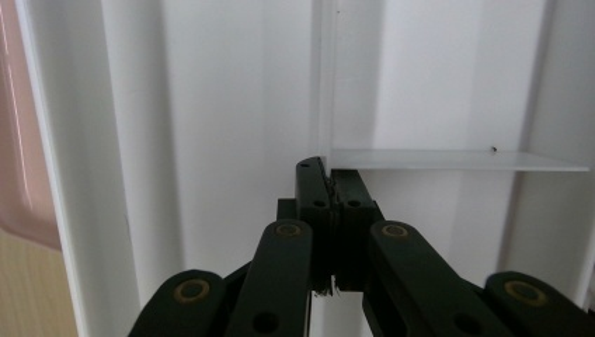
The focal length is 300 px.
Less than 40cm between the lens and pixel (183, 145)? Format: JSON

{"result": true}

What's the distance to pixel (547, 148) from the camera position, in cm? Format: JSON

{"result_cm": 16.3}

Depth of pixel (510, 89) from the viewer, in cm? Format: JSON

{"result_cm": 16.6}

